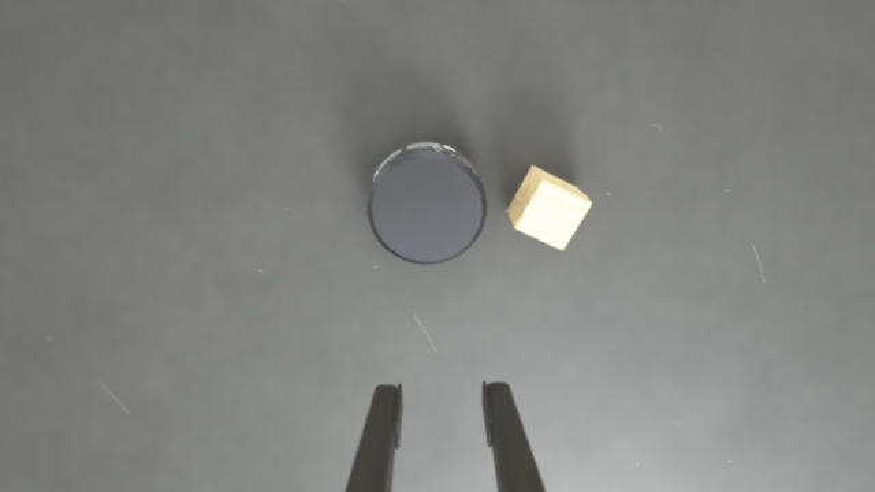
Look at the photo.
Does the TCP fall short of the can at (427, 204) after 14 cm along its heading? Answer yes or no. Yes
For alignment with the can at (427, 204), what lateral step should the arm take, in centimetres? Number only. Positive means right. -0.7
What horizontal-and-vertical displacement aligns the gripper with the spot at pixel (429, 163), in centimetres? Number only. Use signs: + is right and down. [-0.5, -2.2]
